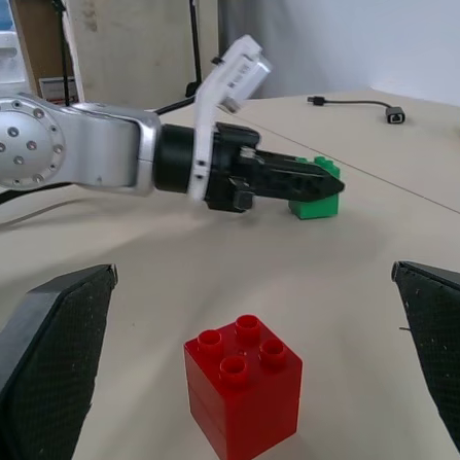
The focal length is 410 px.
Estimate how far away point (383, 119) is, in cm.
64.8
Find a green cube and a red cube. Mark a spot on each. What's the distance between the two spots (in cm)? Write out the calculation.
Green cube: pixel (326, 208), depth ≈ 32.4 cm
Red cube: pixel (244, 375), depth ≈ 13.0 cm
Difference across the image ≈ 9.9 cm
Depth difference = 32.4 - 13.0 = 19.4 cm
Total distance = √(difference across the image² + depth difference²) = √(9.9² + 19.4²) = 21.8 cm
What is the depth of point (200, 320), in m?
0.22
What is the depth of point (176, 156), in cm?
27.1
